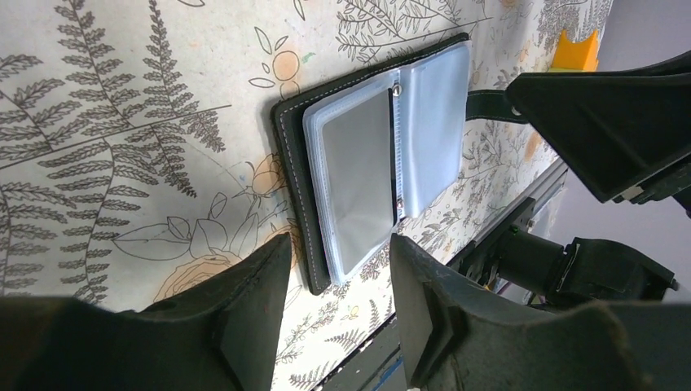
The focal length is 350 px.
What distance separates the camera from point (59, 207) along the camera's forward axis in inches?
3.81

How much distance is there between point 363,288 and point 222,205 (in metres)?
0.128

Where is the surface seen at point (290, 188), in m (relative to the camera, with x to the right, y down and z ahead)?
(-0.024, -0.005, 0.152)

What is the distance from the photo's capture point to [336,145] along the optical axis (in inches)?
6.24

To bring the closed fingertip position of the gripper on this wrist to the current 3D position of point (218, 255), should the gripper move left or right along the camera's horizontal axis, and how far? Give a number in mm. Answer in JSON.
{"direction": "left", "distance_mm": 50}

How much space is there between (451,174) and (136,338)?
9.49 inches

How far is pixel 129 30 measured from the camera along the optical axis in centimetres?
9.6

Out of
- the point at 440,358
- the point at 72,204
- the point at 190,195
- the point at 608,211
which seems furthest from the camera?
the point at 608,211

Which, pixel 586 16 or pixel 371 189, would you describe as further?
pixel 586 16

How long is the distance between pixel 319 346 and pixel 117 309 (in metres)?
0.129

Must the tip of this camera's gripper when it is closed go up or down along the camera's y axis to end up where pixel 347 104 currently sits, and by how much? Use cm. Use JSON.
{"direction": "up", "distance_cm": 6.1}

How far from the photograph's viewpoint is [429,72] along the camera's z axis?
0.195 meters

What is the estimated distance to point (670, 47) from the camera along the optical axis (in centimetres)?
48.3

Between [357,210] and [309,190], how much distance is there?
37 millimetres

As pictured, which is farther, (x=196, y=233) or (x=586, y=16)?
(x=586, y=16)

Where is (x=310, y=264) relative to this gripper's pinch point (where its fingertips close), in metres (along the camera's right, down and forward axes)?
(-0.016, 0.014, 0.025)

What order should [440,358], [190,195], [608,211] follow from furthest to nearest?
[608,211] > [190,195] > [440,358]

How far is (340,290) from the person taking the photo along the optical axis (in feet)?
0.701

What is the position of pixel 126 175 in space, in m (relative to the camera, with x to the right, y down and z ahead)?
(-0.068, -0.007, 0.107)

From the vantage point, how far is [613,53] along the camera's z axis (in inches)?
20.68

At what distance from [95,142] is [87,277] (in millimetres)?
42

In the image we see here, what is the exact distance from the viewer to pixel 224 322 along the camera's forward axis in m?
0.066

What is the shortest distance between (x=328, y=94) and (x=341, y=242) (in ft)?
0.243

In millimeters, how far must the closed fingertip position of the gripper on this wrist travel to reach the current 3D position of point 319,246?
27

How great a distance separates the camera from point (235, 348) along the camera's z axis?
0.240 ft

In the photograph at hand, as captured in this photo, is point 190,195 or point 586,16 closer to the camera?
point 190,195

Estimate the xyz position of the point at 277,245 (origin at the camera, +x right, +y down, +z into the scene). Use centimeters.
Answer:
(-2.5, 1.6, 12.3)
